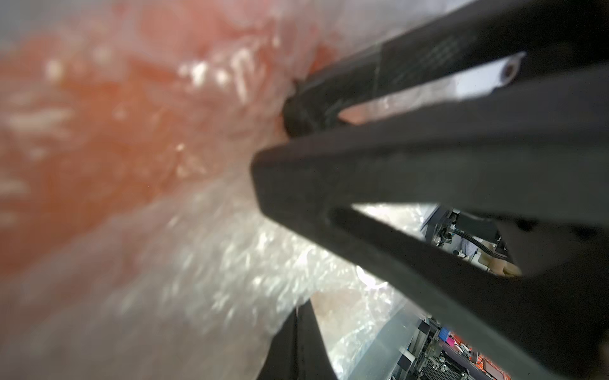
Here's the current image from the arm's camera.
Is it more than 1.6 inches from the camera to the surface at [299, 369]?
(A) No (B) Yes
B
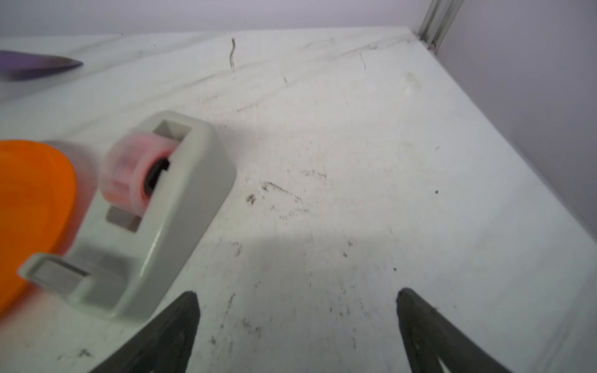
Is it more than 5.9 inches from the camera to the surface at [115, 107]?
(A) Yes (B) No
A
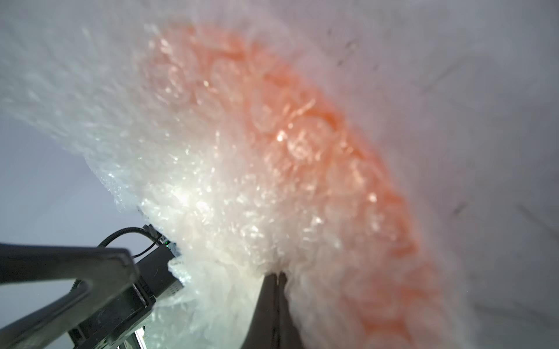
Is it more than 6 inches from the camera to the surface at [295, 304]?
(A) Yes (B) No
B
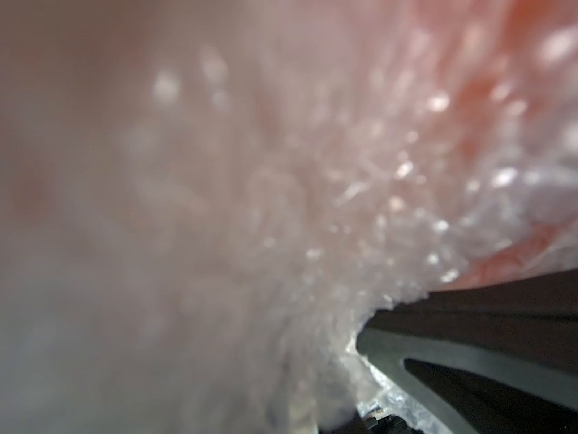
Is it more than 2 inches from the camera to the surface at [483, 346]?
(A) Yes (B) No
A
